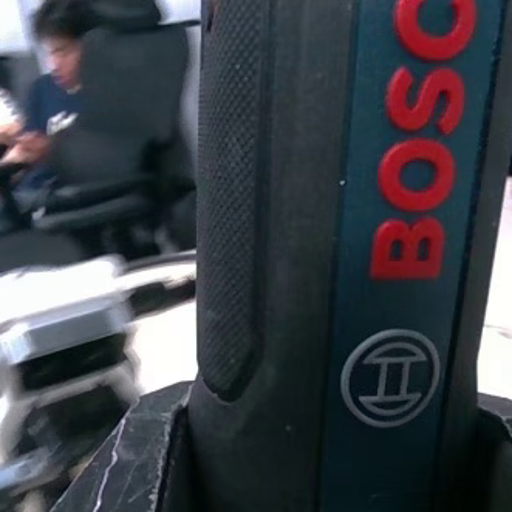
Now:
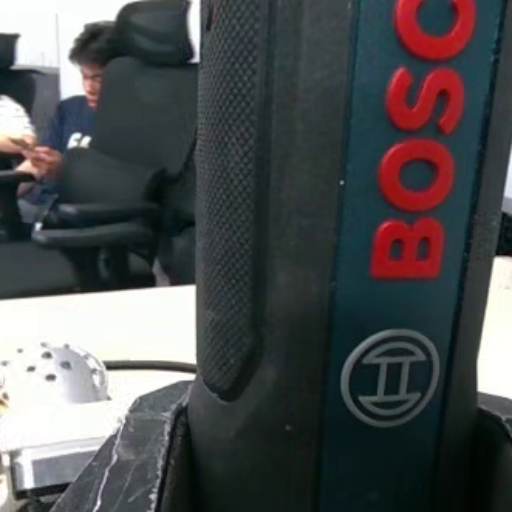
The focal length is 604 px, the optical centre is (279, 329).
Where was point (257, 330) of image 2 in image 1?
on the gripper
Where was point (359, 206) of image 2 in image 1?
on the gripper
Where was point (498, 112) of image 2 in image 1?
on the gripper
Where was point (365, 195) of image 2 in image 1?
on the gripper
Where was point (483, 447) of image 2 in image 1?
on the gripper
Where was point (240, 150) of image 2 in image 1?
on the gripper
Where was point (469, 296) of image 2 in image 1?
on the gripper
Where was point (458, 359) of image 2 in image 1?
on the gripper
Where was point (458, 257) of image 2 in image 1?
on the gripper
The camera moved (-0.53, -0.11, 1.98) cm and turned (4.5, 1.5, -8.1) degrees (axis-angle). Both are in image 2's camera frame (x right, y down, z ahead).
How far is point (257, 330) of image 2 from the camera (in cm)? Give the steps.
Match in image 1: it moves with the camera, so can't triangulate
Depth ≈ 6.4 cm
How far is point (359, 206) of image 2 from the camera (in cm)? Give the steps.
Match in image 1: it moves with the camera, so can't triangulate
Depth ≈ 6.0 cm
